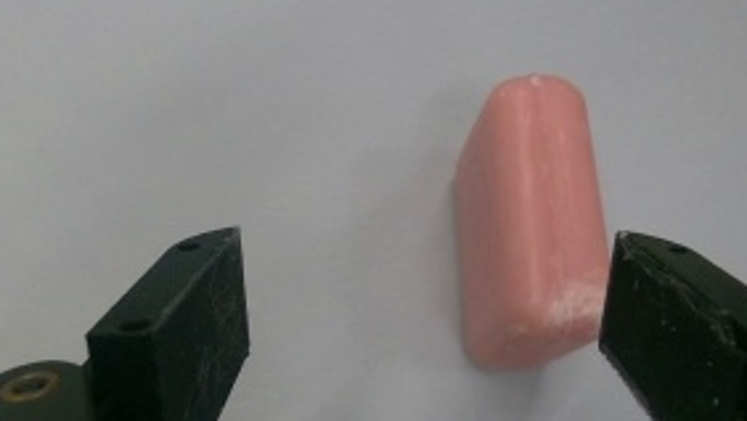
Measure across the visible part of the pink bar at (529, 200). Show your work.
Real span ≈ 8.0 cm
Edges: (521, 78), (540, 363)
Span in the image = sqrt((540 - 521)^2 + (363 - 78)^2) = 286 px
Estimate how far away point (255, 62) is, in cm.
21.4
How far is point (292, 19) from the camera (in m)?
0.223
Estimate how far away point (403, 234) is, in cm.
19.7
